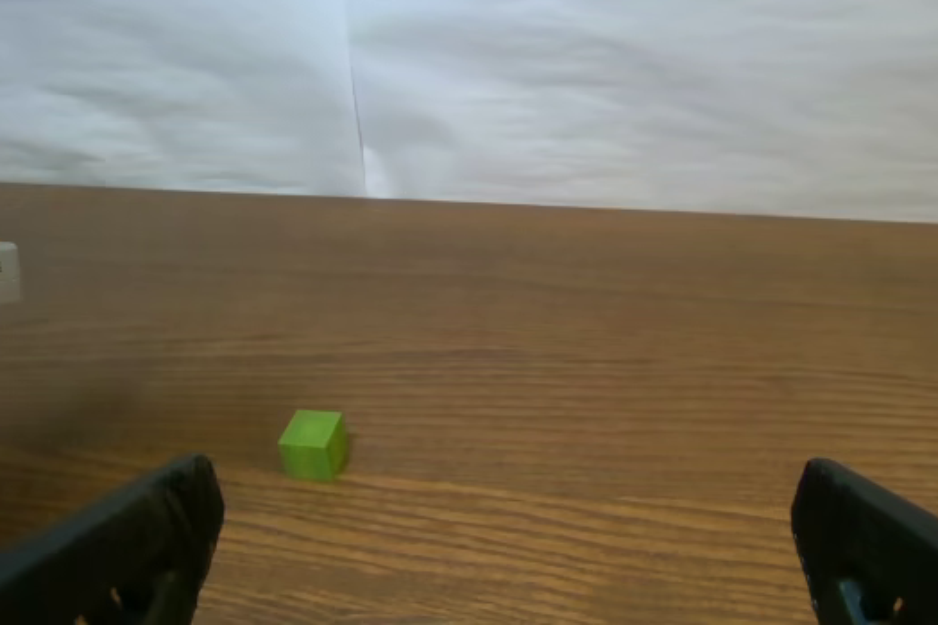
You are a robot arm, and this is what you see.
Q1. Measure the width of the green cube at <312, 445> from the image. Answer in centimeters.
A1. 3.7

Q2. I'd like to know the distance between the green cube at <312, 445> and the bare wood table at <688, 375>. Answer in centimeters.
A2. 24.3

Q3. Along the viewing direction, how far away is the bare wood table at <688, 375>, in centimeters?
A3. 39.5

